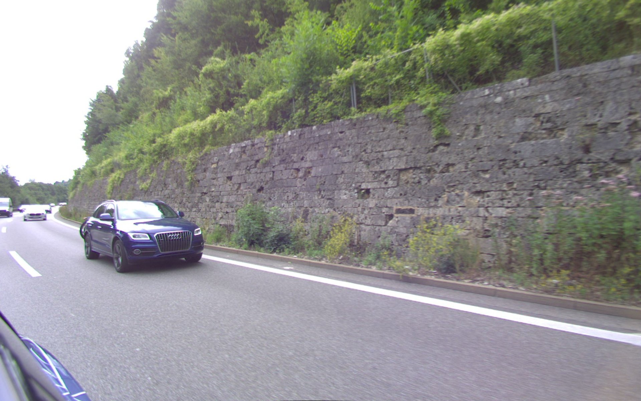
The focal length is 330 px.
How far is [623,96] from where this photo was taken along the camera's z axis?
547 centimetres

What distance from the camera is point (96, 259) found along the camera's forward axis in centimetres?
875

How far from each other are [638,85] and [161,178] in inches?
740

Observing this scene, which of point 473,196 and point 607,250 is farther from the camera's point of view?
point 473,196

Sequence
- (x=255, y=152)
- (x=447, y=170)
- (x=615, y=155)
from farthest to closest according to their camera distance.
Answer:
(x=255, y=152) → (x=447, y=170) → (x=615, y=155)

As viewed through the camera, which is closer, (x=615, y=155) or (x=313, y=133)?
(x=615, y=155)

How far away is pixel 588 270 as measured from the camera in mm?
5063

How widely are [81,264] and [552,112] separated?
11.3 meters

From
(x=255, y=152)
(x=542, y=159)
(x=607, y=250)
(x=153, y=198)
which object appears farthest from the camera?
(x=153, y=198)

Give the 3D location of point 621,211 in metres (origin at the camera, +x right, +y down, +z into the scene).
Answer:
(4.41, 0.16, 4.81)

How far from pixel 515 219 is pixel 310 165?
5.64 m

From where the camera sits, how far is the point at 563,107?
6035 millimetres

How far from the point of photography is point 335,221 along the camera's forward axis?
29.0 ft

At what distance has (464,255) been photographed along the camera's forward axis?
6053mm

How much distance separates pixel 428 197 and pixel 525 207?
184 centimetres

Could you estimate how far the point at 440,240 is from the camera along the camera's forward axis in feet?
21.7

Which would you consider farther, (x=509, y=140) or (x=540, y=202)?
(x=509, y=140)

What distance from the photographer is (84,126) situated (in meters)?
61.0

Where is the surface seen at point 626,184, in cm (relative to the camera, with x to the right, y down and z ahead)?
(476, -22, 509)

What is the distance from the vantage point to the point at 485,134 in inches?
269

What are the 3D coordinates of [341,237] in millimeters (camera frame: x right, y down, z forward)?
(628, 896, 8016)

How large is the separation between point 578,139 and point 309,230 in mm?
6151

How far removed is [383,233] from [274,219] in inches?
136
